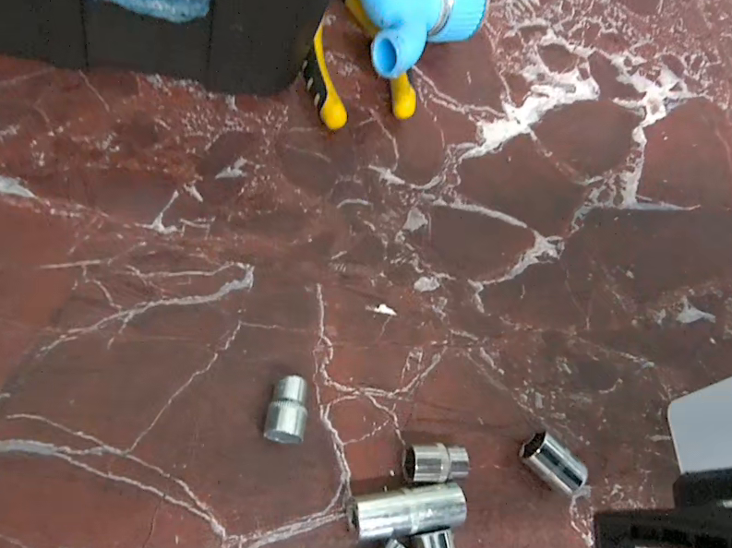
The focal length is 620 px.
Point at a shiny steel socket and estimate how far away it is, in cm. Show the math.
Pixel: (401, 513)
Endpoints: (349, 521), (465, 502)
Span in the image = √((465 − 349)² + (521 − 502)²) = 118 px
True span ≈ 5.0 cm
Distance from the camera = focal length × true span ÷ span in the image = 620 × 5.0 ÷ 118 = 26.3 cm
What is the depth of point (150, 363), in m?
0.257
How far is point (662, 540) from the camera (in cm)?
18.9
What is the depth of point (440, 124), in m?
0.334
